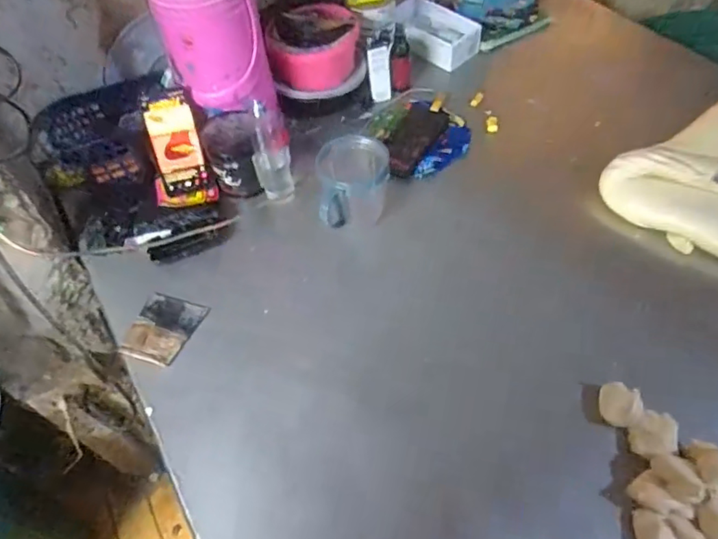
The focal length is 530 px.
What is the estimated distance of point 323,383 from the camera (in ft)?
2.315

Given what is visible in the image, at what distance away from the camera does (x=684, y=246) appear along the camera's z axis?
79.7cm

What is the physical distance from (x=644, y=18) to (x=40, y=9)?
1.893 m

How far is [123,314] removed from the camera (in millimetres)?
811

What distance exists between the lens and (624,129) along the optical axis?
0.965m

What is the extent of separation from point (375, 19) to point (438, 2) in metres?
0.254

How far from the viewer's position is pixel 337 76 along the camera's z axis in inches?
39.59

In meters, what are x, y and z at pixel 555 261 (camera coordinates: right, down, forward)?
(0.348, -0.014, 0.937)

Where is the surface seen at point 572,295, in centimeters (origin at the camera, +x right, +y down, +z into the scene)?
(36.8, 4.4, 91.4)

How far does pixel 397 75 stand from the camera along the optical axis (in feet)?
3.429

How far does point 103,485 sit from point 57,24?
113.2 cm

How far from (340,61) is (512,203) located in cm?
41.6

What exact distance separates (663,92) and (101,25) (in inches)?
39.74

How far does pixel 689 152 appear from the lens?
87.5 centimetres

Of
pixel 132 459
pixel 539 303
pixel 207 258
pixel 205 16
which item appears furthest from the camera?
pixel 132 459

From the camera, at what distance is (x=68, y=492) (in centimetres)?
135.7

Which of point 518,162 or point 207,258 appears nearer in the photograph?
point 207,258

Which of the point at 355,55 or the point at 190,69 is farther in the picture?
the point at 355,55

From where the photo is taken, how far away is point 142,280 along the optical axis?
2.692 feet

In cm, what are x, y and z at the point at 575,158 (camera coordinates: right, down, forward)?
(38.8, -19.9, 94.8)

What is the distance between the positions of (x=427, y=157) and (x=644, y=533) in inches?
24.76

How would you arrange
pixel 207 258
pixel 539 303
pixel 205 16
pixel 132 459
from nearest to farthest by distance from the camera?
pixel 205 16
pixel 207 258
pixel 539 303
pixel 132 459

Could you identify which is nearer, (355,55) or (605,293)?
(605,293)
